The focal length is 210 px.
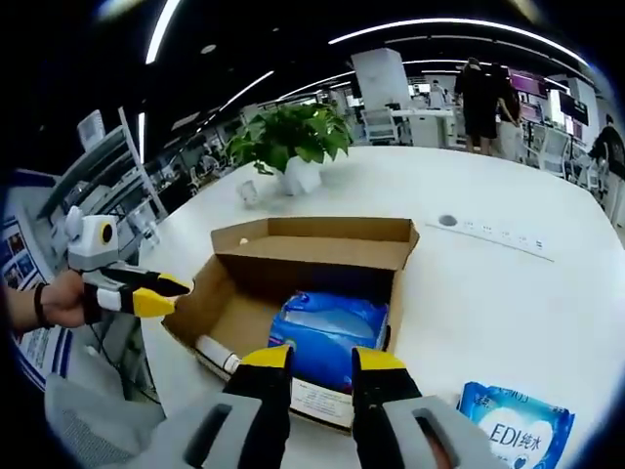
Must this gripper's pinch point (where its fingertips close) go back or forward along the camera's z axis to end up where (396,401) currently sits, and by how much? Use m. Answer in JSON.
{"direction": "back", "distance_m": 0.072}

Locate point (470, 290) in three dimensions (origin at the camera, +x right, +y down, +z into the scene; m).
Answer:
(0.210, 0.056, 0.235)

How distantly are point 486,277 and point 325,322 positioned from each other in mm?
250

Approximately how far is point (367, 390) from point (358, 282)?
0.522ft

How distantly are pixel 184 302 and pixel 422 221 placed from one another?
0.453 m

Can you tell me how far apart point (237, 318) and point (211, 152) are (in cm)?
608.4

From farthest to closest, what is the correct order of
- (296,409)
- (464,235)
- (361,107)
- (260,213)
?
(361,107) > (260,213) > (464,235) > (296,409)

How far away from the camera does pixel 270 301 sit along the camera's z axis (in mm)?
323

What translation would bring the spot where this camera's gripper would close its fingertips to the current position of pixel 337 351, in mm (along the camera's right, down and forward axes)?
(3, 38, 50)

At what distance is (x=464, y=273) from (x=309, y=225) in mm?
291

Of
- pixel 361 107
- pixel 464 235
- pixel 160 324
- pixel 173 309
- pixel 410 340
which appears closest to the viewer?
pixel 173 309

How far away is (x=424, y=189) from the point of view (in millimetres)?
480

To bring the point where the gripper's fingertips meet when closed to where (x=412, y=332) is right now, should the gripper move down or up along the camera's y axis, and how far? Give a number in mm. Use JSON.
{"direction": "down", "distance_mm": 44}

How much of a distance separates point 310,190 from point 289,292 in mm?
434

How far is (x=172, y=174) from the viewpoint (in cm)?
427.5

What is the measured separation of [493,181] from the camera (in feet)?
1.411

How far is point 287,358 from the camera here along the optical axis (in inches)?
3.31

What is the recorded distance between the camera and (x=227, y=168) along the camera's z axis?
15.182ft

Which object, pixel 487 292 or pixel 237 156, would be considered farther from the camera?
pixel 237 156

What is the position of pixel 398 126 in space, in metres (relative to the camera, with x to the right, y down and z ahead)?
(1.185, -1.923, 2.608)

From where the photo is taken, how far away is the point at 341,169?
74.6cm

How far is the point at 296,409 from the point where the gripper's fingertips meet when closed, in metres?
0.085

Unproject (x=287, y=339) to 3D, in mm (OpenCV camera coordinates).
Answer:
(-36, 92, 200)

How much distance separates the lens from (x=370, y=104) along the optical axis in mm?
4080

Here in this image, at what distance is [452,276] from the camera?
0.866 feet

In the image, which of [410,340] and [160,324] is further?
[160,324]

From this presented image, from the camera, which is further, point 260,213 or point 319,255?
point 260,213
